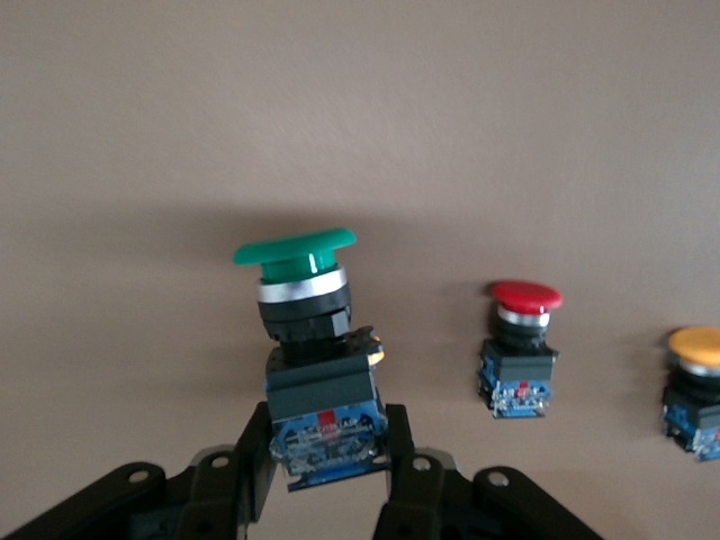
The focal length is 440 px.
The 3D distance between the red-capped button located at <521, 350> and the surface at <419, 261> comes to 80mm.
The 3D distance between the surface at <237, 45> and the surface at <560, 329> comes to 255mm.
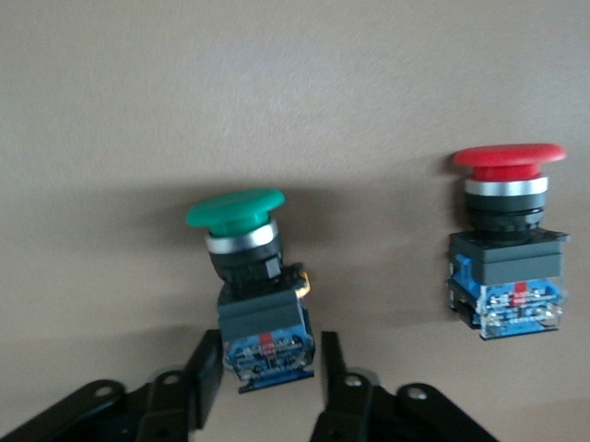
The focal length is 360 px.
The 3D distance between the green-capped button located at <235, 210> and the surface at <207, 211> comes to 11mm.
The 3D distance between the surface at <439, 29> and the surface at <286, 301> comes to 131mm.
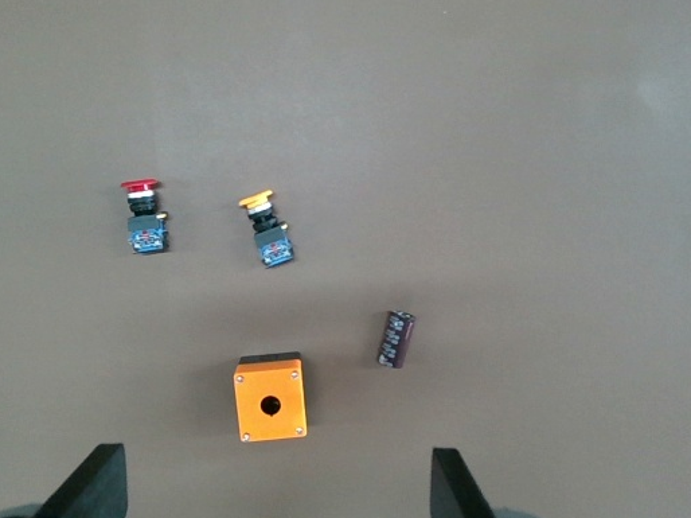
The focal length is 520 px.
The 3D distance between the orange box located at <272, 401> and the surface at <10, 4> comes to 509mm.
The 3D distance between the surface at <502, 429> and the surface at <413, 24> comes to 488mm.
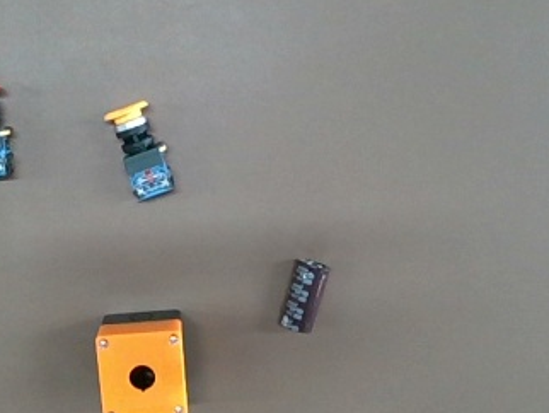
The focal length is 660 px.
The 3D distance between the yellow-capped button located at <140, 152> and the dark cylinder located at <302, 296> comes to 189mm.
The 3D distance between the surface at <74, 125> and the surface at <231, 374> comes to 271mm.
